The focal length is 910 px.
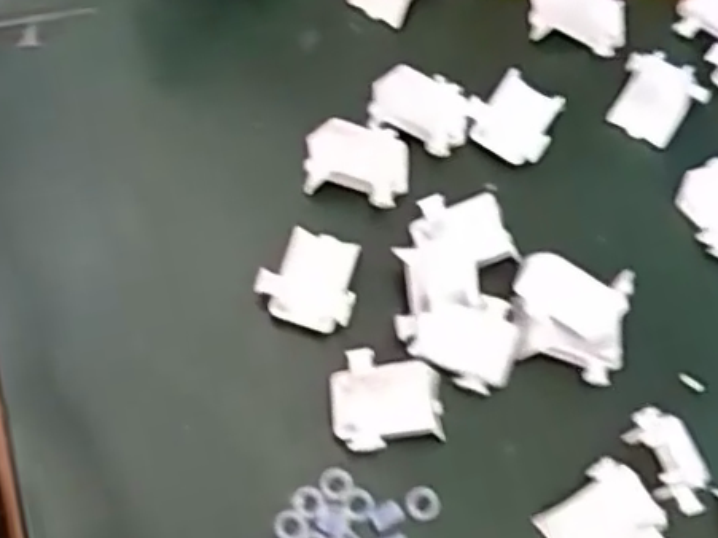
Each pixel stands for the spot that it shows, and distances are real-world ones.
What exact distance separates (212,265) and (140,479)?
0.072m

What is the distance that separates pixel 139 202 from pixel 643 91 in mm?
185

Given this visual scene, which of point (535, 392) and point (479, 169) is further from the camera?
point (479, 169)

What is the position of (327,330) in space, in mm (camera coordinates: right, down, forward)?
(-10, 19, 284)

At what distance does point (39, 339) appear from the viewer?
27.5 cm

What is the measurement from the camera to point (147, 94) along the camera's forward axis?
1.044ft

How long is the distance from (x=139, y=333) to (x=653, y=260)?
0.575ft

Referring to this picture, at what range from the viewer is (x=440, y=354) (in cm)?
28.1

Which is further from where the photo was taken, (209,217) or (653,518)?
(209,217)

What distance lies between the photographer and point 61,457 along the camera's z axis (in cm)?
26.4

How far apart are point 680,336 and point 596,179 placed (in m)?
0.063

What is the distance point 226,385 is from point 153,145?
0.290ft

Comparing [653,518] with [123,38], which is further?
[123,38]

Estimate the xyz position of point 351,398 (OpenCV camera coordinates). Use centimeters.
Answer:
(-0.3, 3.9, 27.3)

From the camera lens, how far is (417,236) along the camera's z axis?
0.300 m

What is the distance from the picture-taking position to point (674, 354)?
301 mm

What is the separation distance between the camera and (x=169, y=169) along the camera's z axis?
0.306 metres

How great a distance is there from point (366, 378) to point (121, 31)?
6.22 inches

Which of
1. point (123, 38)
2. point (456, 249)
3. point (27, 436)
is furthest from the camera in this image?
point (123, 38)

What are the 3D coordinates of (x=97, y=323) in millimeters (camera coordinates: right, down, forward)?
(-82, 17, 282)

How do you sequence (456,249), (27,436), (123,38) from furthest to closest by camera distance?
(123,38) > (456,249) > (27,436)

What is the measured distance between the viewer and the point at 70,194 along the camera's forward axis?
0.973 feet

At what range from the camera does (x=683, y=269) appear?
317 mm
